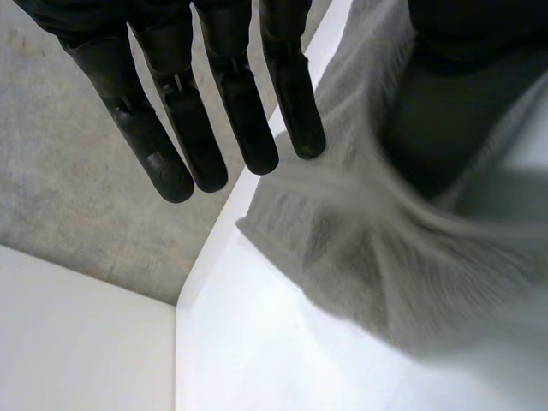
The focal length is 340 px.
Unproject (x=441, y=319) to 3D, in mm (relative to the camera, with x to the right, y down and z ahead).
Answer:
(74, 49, 148)

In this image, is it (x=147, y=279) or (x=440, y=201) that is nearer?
(x=440, y=201)

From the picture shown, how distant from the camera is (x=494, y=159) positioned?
15.8 cm

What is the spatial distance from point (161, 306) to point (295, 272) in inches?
17.63

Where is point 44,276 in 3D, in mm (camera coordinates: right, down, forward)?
(-375, 112, 541)

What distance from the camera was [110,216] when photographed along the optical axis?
611 mm

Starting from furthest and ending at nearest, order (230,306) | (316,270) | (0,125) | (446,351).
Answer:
(0,125), (230,306), (316,270), (446,351)

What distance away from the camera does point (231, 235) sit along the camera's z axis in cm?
50.9

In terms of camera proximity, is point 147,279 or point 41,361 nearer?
point 41,361

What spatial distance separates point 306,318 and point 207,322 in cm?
23.6

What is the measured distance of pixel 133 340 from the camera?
1.640 feet

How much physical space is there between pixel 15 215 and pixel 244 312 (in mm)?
483

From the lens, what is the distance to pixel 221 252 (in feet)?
1.699

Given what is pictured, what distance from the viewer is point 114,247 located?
62.5 cm

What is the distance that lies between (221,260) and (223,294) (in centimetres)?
8.6

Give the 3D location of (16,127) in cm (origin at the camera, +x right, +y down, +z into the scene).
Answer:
(-42.0, -13.2, 54.2)

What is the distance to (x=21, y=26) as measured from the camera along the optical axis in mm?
515

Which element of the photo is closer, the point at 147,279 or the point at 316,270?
the point at 316,270

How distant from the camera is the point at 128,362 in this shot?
45.0cm

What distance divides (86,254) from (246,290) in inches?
16.06

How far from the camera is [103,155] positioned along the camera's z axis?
0.586 meters

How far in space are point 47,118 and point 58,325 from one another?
0.334 m

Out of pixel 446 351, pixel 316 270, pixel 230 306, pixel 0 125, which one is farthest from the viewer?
pixel 0 125
